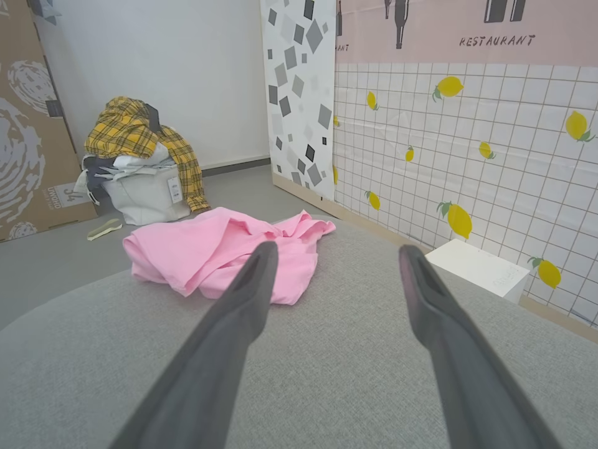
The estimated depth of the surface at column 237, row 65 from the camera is 181.3 cm.
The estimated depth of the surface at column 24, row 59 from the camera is 119.5 cm.
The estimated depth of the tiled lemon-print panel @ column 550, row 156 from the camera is 62.5 cm.
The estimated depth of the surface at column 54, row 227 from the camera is 146.0 cm.
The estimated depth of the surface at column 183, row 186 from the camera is 143.6 cm.
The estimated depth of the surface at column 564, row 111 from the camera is 58.2 cm.
